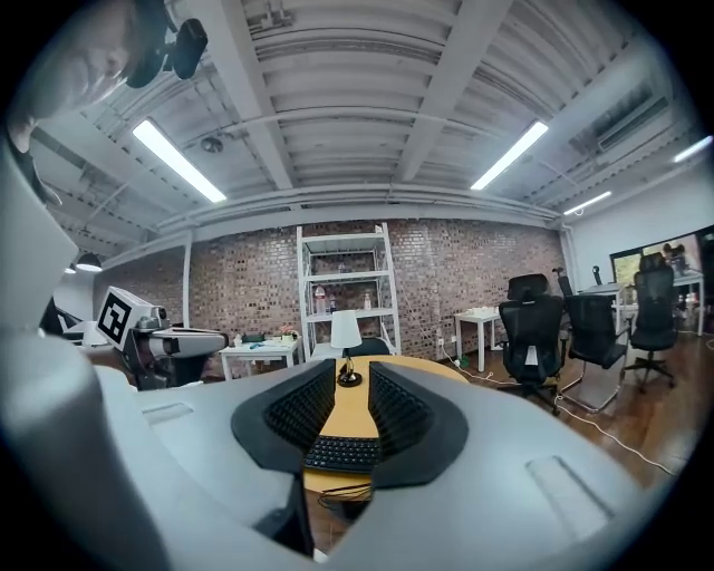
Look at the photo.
(1) For this image, determine the depth of point (x=349, y=279). Reply in plain English.
Solution: Depth: 7.5 ft.
(2) What is the direct line distance between point (x=438, y=349) and point (x=349, y=279)? Reply in plain English.
Solution: 5.8 ft or so.
(3) What is the distance between the camera and point (x=233, y=311)? Reply in plain English.
Solution: Roughly 7.1 ft.
(4) Compute the depth of point (x=438, y=307) in camera coordinates. Reply in plain English.
Solution: Its depth is about 8.0 ft.
